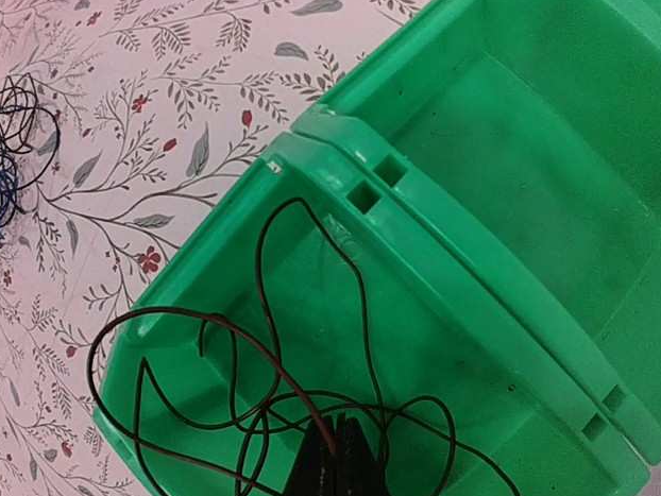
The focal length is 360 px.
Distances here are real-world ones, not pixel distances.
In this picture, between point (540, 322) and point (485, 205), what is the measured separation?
0.091 meters

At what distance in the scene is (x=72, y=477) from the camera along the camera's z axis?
0.183m

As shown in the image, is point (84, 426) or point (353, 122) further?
point (84, 426)

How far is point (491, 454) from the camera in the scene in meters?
0.139

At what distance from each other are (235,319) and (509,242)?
135mm

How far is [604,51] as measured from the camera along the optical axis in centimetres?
10.1

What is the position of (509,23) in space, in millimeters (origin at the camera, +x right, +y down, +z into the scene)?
(83, -104, 132)

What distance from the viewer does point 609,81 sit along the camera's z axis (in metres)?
0.110

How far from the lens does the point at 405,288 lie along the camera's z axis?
15.8cm

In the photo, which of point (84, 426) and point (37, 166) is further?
point (37, 166)

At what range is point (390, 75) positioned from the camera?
12.8 cm

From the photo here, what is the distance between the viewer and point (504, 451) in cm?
13.4

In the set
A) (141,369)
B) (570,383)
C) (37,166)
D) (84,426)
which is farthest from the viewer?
(37,166)

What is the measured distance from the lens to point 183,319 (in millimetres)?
149

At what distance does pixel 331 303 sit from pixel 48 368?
0.698 ft

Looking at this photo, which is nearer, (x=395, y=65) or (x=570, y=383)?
(x=570, y=383)

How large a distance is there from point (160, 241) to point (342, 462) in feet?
0.524

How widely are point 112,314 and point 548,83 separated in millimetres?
271

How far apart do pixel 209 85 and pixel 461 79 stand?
143 mm

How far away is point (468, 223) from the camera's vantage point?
84mm

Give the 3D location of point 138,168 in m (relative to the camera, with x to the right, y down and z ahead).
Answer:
(-0.117, -0.048, 0.196)

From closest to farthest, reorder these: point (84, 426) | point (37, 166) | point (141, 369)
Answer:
point (141, 369)
point (84, 426)
point (37, 166)

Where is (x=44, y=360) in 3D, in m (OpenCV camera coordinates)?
(-0.206, 0.081, 0.196)
